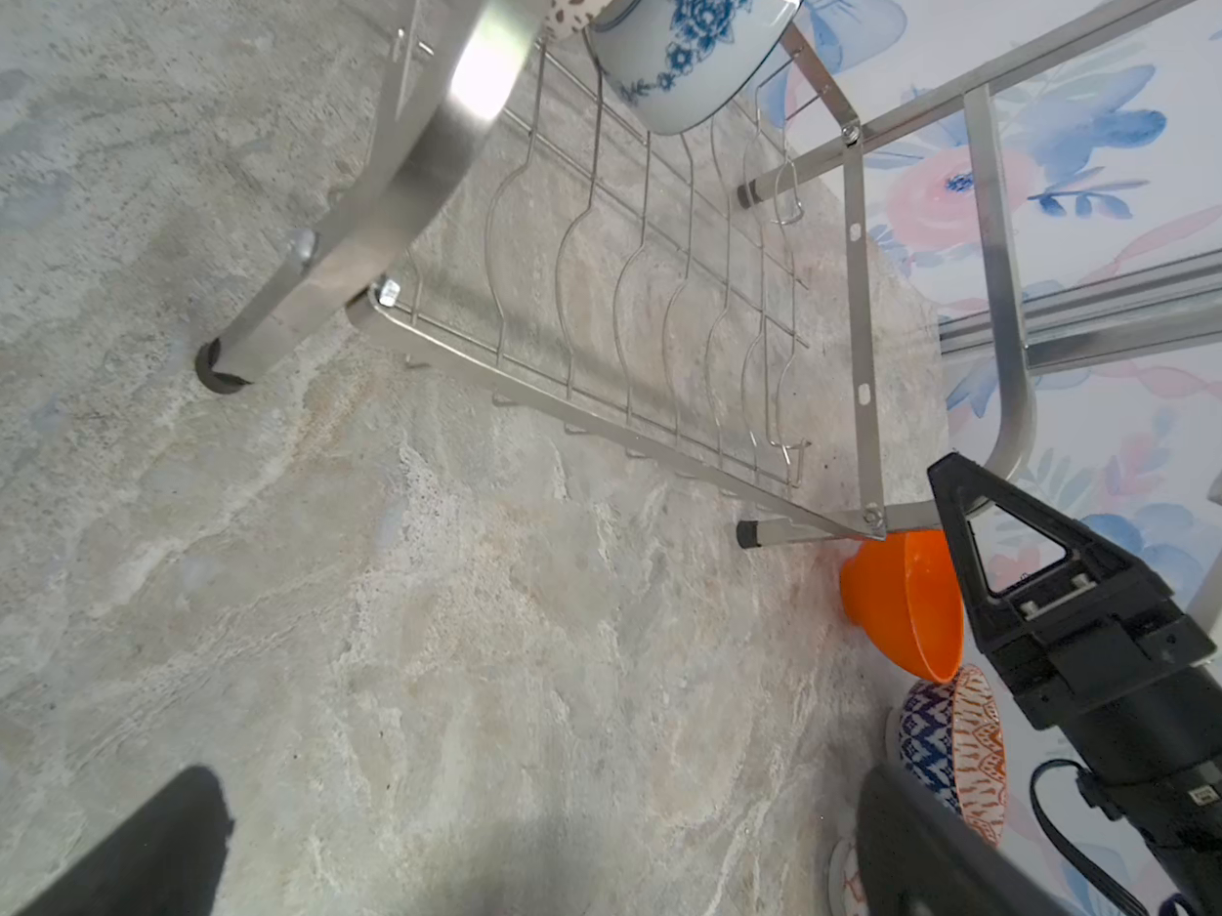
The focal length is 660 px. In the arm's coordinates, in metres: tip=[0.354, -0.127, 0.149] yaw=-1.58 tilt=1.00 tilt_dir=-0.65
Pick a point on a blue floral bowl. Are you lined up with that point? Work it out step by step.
Blue floral bowl: pixel (685, 35)
Spot straight below the gripper: (225, 704)
Offset right in the picture ≈ 0.092 m
Offset up in the picture ≈ 0.207 m
Picture right, in the arm's axes = (cos(yaw), sin(yaw)) = (cos(-1.58), sin(-1.58)) = (-0.009, -1.000)
Picture up, in the arm's axes = (-sin(yaw), cos(yaw)) = (1.000, -0.009)
Move = offset right × picture right + offset up × picture up = 0.092 × (-0.009, -1.000) + 0.207 × (1.000, -0.009) = (0.206, -0.094) m
Target = tip + move = (0.354, -0.127) + (0.206, -0.094) = (0.560, -0.221) m
Distance to move = √(0.206² + (-0.094)²) = 0.226 m
Lined up (within 0.02 m)? 0.226 ≥ 0.02, so no
